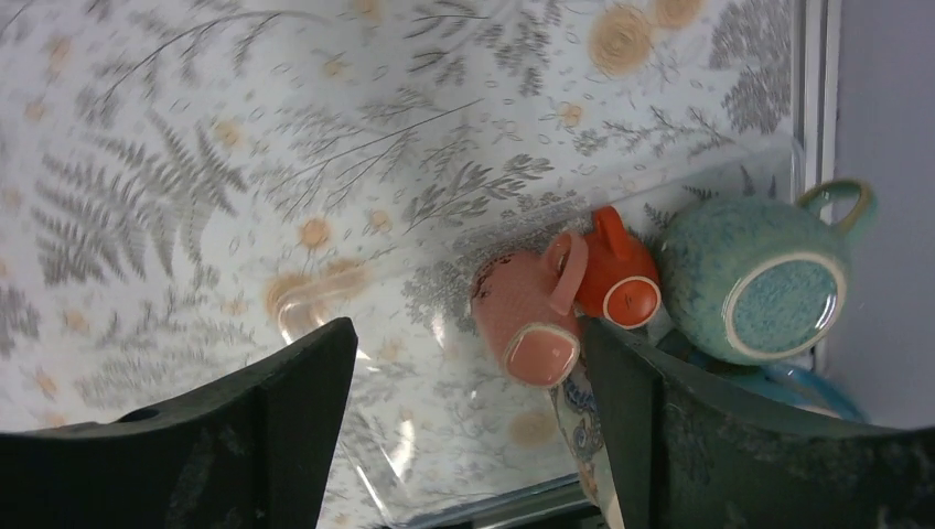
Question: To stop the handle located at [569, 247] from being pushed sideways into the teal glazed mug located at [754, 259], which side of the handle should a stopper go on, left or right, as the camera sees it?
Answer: Right.

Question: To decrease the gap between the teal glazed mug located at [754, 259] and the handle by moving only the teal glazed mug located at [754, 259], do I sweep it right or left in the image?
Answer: Left.

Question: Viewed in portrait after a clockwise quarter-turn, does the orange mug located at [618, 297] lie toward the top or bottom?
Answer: Bottom.

